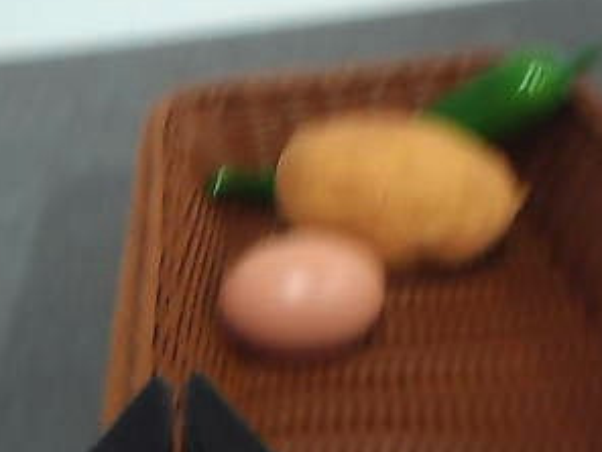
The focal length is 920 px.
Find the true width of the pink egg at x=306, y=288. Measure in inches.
2.3 in.

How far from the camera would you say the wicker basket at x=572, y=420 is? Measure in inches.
11.7 in.

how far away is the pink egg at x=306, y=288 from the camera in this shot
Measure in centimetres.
31.8 cm.

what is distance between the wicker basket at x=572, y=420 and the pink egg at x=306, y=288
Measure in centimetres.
9.4 cm.

